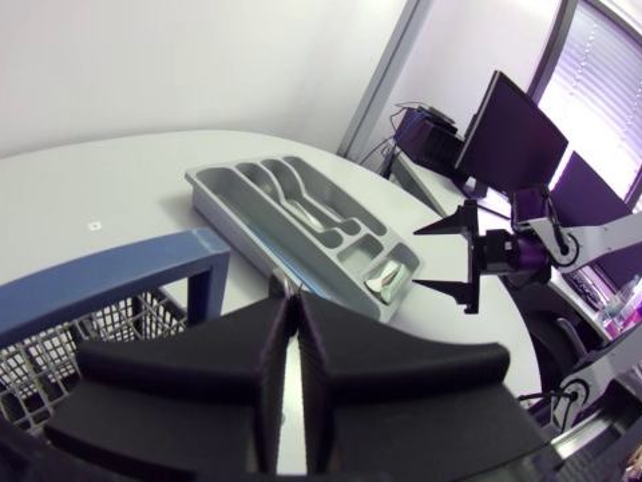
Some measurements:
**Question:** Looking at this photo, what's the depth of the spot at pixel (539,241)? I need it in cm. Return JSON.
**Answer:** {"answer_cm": 35.0}

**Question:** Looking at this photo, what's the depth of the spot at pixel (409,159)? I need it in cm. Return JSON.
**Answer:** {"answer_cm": 128.4}

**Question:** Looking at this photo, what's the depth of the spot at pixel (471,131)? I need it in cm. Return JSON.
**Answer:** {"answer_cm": 101.7}

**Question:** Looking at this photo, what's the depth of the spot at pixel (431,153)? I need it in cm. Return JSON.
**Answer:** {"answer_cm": 124.5}

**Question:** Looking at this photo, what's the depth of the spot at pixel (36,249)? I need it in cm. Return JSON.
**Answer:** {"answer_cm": 25.3}

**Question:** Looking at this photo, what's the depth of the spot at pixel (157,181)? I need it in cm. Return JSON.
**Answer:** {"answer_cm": 46.2}

